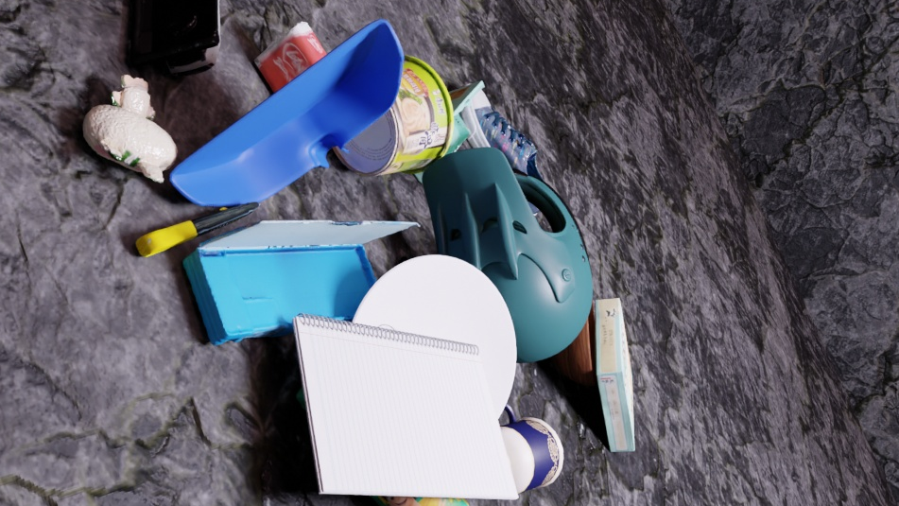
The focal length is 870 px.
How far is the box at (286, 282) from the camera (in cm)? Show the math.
Endpoints: (185, 273), (417, 225)
Actual size: about 23.6 cm
Apparent size = sqrt((417 - 185)^2 + (273 - 225)^2) = 237 px
Distance = focal length * actual size / apparent size = 870 * 23.6 / 237 = 86.6 cm
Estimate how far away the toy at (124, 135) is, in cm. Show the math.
Endpoints: (89, 110), (163, 181)
Actual size: about 9.3 cm
Apparent size = sqrt((163 - 89)^2 + (181 - 110)^2) = 103 px
Distance = focal length * actual size / apparent size = 870 * 9.3 / 103 = 78.6 cm
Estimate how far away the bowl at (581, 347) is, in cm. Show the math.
Endpoints: (590, 308), (593, 385)
Actual size: about 11.3 cm
Apparent size = sqrt((593 - 590)^2 + (385 - 308)^2) = 77 px
Distance = focal length * actual size / apparent size = 870 * 11.3 / 77 = 127.7 cm
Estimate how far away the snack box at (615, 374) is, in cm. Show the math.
Endpoints: (603, 298), (625, 451)
Actual size: about 23.1 cm
Apparent size = sqrt((625 - 603)^2 + (451 - 298)^2) = 155 px
Distance = focal length * actual size / apparent size = 870 * 23.1 / 155 = 129.7 cm
